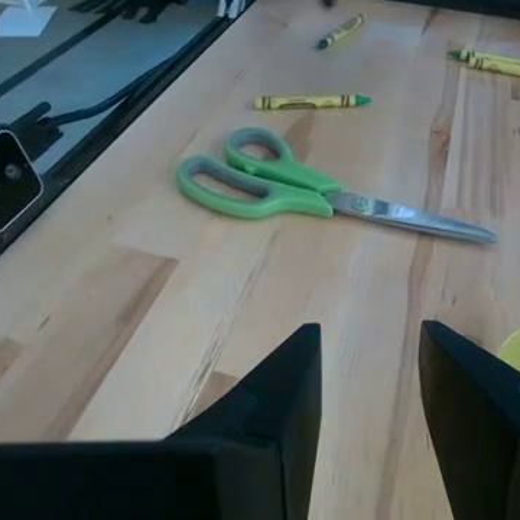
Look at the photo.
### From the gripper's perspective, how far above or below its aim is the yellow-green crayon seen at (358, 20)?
116 mm up.

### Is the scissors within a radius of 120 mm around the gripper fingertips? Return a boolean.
False

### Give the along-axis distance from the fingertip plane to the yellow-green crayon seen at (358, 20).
Approx. 428 mm.

